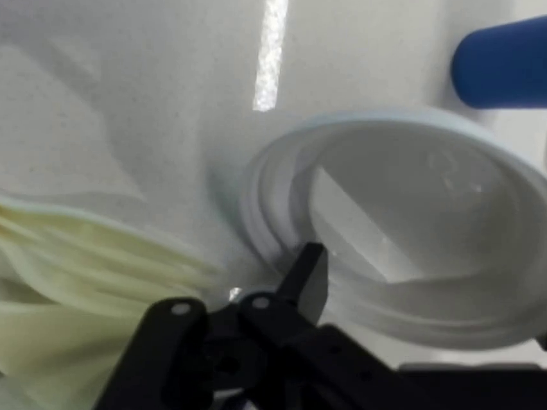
point column 281, row 197 distance from viewpoint = 15 cm
greater camera distance (point column 116, row 138, point column 429, row 102) = Point column 429, row 102
the coffee cup lid at column 430, row 222 / point column 116, row 138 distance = 10 cm
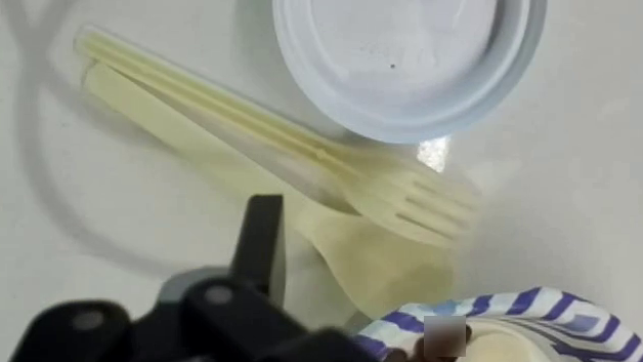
point column 15, row 25 distance from viewpoint = 24 cm
point column 15, row 25 / point column 27, row 131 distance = 3 cm
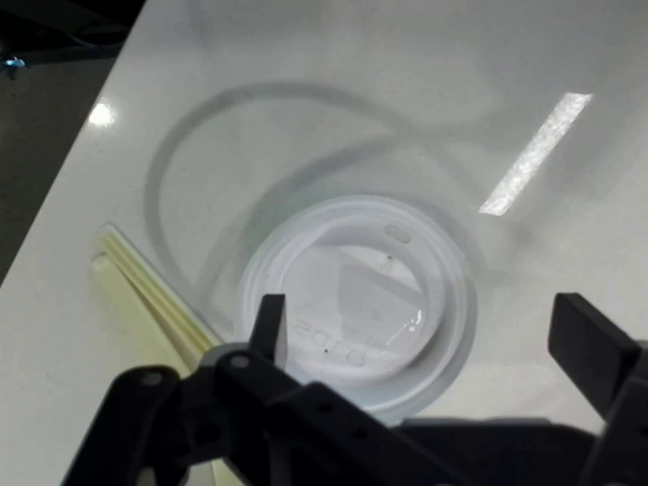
point column 636, row 276 distance from viewpoint = 20 cm
point column 393, row 133 / point column 230, row 223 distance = 7 cm
